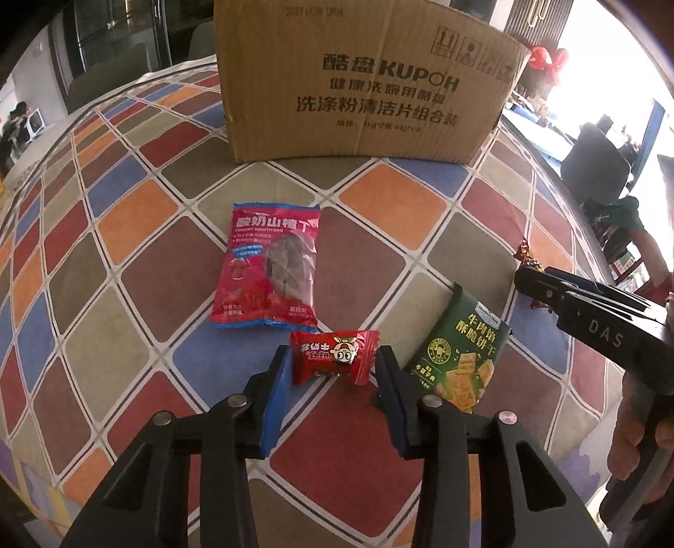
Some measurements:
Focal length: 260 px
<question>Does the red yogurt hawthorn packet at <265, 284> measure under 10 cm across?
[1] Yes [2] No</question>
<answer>1</answer>
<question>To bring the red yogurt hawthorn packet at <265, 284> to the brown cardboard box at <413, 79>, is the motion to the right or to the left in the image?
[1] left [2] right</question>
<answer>2</answer>
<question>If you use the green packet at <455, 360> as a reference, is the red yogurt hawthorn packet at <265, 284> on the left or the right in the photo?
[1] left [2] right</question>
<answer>1</answer>
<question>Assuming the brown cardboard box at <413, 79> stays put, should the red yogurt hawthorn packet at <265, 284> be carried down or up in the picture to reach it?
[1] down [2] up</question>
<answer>2</answer>
